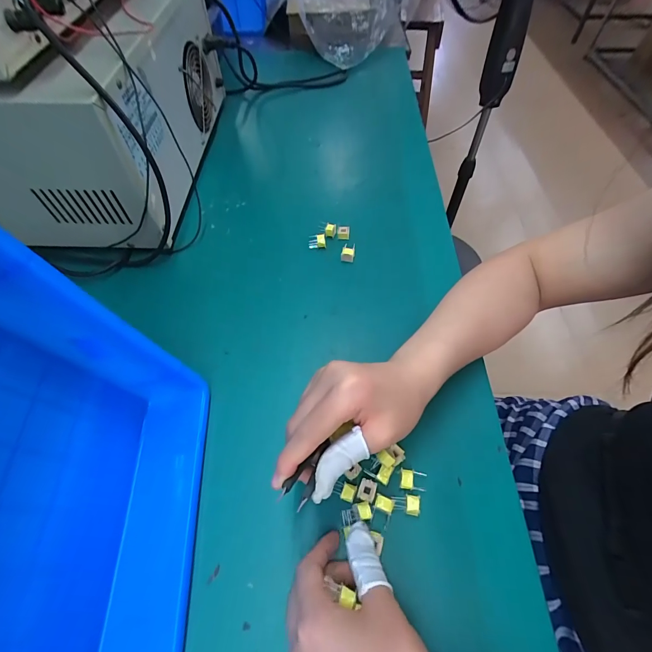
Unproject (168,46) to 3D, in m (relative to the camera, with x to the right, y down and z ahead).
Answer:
(-0.222, -0.394, 0.483)

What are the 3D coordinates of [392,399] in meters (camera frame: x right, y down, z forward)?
(0.047, 0.053, 0.246)

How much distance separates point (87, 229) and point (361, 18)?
0.818 metres

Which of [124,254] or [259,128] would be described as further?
[259,128]

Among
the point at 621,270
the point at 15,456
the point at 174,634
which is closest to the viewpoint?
the point at 15,456

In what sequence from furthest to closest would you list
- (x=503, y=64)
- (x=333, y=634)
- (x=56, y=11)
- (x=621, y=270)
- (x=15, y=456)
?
1. (x=503, y=64)
2. (x=56, y=11)
3. (x=621, y=270)
4. (x=15, y=456)
5. (x=333, y=634)

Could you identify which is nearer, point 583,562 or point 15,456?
point 15,456

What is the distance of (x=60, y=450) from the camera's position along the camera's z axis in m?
0.245

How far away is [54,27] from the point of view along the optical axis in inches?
13.37

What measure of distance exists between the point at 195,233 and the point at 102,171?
0.133 metres

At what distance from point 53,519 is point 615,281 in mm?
471

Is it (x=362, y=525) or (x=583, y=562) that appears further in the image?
(x=583, y=562)

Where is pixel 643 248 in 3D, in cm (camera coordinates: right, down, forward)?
(24.9, -6.1, 26.8)

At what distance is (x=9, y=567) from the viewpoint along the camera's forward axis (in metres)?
0.202

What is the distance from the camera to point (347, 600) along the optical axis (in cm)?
22.3

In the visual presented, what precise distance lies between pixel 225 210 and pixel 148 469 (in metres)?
0.373

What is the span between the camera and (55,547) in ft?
0.745

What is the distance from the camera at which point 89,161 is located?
0.361m

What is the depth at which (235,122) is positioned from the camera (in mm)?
706

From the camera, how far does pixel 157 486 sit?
1.027ft

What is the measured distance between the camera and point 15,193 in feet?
1.288

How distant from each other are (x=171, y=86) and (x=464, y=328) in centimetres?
52.6

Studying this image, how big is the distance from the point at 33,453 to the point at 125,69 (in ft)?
1.239
